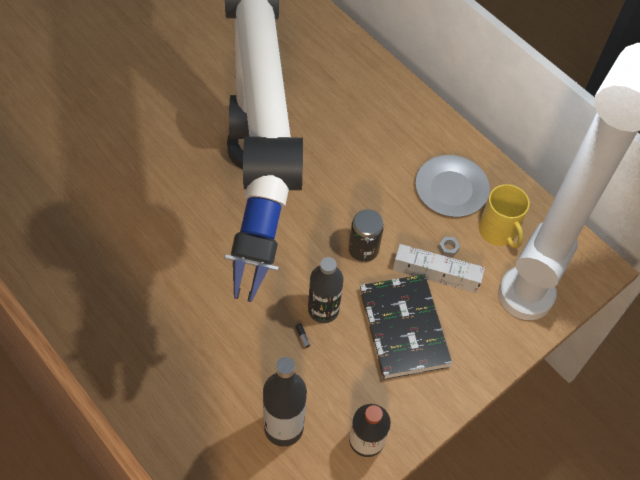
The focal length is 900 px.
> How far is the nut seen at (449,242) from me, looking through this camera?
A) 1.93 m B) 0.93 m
A
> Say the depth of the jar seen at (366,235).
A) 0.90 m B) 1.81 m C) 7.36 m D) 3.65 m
B
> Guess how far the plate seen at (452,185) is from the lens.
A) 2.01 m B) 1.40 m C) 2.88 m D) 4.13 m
A
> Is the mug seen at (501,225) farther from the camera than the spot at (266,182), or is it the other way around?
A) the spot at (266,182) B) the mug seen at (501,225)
B
